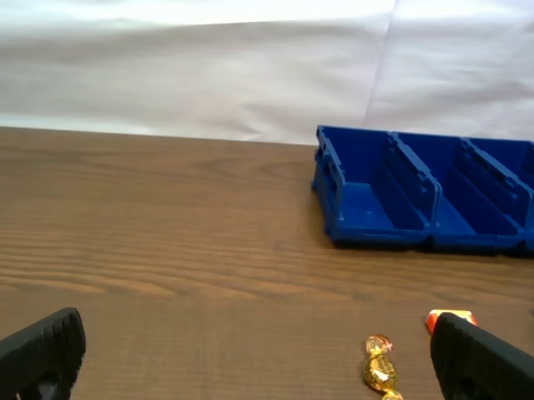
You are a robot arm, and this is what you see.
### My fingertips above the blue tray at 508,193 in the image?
No.

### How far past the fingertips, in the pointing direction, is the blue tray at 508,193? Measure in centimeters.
Approximately 29.3 cm.

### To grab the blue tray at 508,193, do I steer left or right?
Right.

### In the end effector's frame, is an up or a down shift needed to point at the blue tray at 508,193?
Down.

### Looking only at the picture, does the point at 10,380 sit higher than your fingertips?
No.

